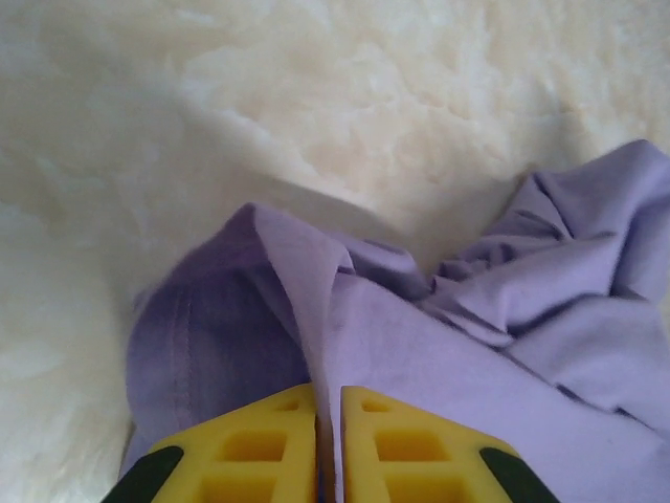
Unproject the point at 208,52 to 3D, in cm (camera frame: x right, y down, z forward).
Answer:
(-4.6, -7.8, 15.8)

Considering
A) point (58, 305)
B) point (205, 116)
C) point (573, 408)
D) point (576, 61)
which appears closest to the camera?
point (58, 305)

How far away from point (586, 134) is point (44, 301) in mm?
371

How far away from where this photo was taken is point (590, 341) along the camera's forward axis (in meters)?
0.180

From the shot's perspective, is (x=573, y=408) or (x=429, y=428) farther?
(x=573, y=408)

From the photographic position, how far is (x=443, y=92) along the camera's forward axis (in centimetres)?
23.1

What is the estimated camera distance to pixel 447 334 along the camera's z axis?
152mm

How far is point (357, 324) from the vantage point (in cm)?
14.2

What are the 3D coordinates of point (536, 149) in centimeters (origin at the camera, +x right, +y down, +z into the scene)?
(14.5, -7.3, 28.5)

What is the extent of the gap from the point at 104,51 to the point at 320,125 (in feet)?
0.289

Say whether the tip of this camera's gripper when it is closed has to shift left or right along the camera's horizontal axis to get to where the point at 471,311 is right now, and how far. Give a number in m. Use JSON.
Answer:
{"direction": "right", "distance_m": 0.058}

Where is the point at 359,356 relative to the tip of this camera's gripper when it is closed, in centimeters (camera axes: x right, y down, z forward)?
(1.0, 0.1, 4.8)

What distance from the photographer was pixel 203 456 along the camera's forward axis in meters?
0.062

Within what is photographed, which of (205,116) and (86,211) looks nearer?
(86,211)

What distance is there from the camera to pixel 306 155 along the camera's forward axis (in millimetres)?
183

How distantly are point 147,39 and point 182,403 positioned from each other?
129 mm

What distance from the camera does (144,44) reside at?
0.146m

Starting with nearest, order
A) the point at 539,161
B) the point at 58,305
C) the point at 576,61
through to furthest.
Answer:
the point at 58,305 → the point at 539,161 → the point at 576,61

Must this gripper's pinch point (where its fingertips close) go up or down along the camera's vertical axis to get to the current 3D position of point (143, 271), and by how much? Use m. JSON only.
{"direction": "up", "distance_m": 0.028}

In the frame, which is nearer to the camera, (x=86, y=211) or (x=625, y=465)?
(x=86, y=211)

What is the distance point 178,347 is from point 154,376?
12 millimetres

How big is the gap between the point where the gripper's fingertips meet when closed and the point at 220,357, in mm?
65

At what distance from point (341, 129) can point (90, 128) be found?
0.343ft

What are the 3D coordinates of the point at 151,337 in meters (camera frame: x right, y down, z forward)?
(-0.062, 0.029, 0.143)

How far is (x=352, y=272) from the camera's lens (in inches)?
5.96

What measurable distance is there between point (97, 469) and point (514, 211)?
242mm

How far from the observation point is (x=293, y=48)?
17.8 cm
